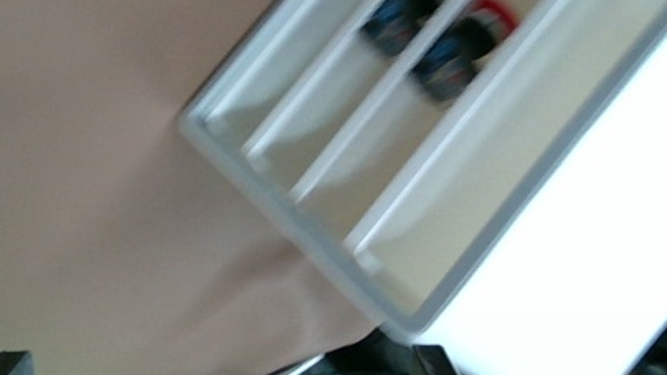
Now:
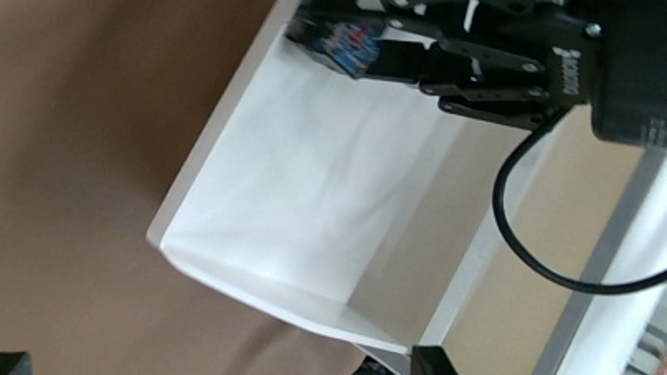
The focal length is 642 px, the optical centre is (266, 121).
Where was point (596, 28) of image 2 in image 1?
moved
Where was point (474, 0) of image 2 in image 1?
moved
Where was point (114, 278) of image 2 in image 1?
[98, 148]
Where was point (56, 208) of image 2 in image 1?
[45, 58]
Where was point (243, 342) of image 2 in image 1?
[233, 264]
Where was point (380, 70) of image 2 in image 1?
moved
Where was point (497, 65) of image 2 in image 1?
moved
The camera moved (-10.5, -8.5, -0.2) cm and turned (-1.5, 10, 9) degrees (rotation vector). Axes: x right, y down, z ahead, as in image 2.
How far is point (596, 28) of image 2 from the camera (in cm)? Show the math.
Match in image 1: it moved, so can't triangulate
Estimated depth ≈ 25.9 cm
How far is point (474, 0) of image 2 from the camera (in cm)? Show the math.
Match in image 1: it moved, so can't triangulate
Estimated depth ≈ 27.2 cm
